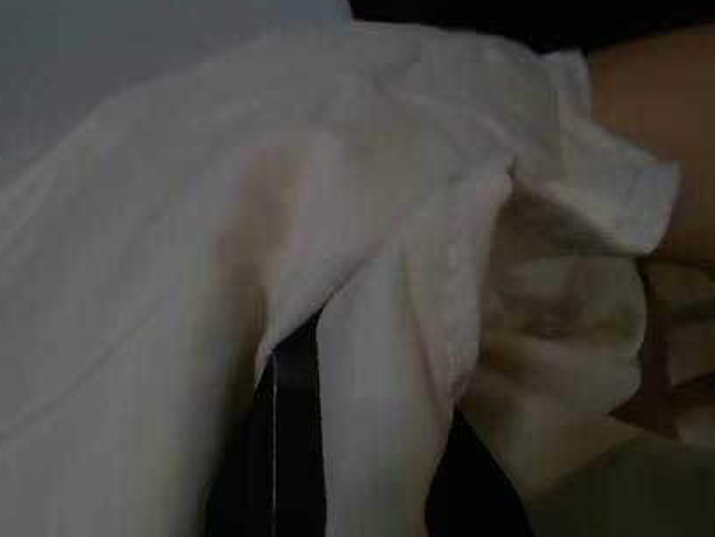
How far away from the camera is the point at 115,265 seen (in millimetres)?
106

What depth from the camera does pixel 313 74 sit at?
0.148m

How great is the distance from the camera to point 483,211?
0.087m

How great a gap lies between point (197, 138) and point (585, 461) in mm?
86

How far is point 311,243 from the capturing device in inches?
3.83

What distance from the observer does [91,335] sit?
9.5 cm

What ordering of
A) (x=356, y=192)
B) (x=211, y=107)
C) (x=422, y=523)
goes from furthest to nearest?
(x=211, y=107) > (x=356, y=192) > (x=422, y=523)

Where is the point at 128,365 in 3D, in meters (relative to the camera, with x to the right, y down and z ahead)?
(-0.029, 0.012, 0.086)

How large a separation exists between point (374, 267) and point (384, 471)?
0.94 inches

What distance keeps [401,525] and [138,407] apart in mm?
34

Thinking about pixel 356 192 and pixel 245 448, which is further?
pixel 356 192

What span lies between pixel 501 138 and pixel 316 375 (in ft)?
0.237

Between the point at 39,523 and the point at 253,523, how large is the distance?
1.14 inches

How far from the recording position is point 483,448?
0.072 m

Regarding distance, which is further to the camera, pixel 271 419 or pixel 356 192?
pixel 356 192

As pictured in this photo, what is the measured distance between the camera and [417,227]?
85 millimetres

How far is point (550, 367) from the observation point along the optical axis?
122 mm

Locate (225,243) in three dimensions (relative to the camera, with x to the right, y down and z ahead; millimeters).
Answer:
(-18, -4, 98)

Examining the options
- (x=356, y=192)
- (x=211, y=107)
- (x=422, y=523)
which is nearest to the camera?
(x=422, y=523)

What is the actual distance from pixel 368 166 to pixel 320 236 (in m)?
0.019

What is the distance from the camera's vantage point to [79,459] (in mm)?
80

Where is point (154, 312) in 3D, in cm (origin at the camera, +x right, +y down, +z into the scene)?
(-2.7, 0.6, 9.2)

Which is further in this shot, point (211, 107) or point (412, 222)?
point (211, 107)
